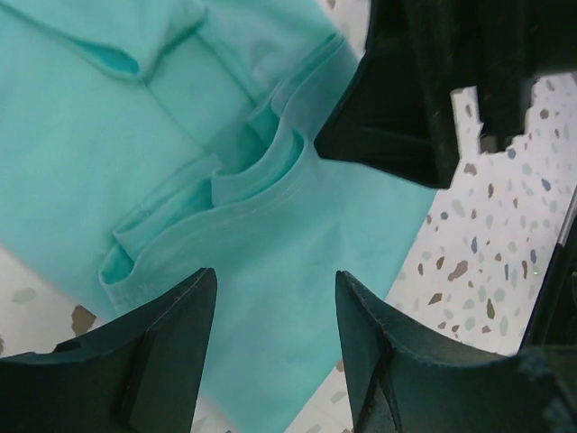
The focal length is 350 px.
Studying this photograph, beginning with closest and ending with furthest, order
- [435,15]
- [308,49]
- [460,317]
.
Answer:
[435,15] < [308,49] < [460,317]

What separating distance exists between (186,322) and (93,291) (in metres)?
0.102

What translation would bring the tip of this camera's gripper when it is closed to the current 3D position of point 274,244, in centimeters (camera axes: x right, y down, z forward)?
(-0.3, -1.0, 5.7)

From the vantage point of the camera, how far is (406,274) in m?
0.285

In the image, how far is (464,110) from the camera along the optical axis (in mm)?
338

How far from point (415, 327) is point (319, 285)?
134 mm

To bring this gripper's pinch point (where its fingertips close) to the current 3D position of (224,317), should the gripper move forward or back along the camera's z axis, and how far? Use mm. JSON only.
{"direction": "forward", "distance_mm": 42}

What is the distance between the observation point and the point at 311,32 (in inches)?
10.00

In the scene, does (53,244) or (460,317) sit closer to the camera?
(53,244)

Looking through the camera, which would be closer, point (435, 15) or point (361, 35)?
point (435, 15)

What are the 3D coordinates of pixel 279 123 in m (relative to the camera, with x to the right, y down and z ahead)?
(-0.008, -0.056, 0.205)

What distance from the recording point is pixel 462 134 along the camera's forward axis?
33.3 centimetres

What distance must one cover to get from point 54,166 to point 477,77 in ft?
0.633

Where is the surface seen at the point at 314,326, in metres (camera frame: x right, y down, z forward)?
(0.012, 0.066, 0.217)

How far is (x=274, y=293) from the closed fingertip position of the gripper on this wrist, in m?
0.061

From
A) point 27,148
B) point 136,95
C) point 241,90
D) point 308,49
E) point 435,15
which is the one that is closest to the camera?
point 435,15

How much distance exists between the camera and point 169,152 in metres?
0.200

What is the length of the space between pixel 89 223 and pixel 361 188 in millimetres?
165

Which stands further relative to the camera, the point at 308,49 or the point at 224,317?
the point at 308,49

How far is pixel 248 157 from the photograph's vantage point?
220 mm

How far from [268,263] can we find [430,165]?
0.338 feet

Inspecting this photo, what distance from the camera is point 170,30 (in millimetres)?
186

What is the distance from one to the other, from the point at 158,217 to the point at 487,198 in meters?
0.311

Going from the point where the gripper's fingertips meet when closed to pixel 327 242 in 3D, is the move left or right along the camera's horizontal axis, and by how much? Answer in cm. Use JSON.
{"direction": "right", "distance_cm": 2.9}

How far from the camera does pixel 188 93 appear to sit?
208 mm

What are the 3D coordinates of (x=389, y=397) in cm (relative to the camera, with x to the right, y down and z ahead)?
(1.9, 3.6, 7.0)

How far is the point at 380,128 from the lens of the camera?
0.532 ft
